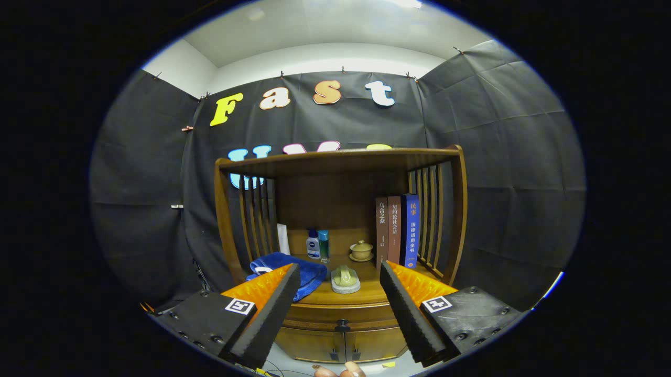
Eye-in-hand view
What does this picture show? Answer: A two-jawed gripper faces a wooden cabinet holding books, bottles, a small pot and a blue cloth, with black sheeting and colorful letters behind it.
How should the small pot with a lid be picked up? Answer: Gently, keeping it upright
How far is point <383, 159> from where the picture was taken? Roughly is fine. Tell me briefly. Answer: The range from the camera to point <383, 159> is 36 cm.
In the actual world, the wooden cabinet seen at <338, 309> is how far from the point seen at <361, 250>? Roughly is fine. Use a full sentence. Answer: The segment joining the wooden cabinet seen at <338, 309> and the point seen at <361, 250> has a length of 28 cm.
Check whether the wooden cabinet seen at <338, 309> lies at a greater depth than the point seen at <361, 250>. Return a boolean. Answer: False
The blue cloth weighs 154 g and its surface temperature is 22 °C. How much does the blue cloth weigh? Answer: The blue cloth weighs 154 g.
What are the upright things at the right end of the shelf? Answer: Thick books
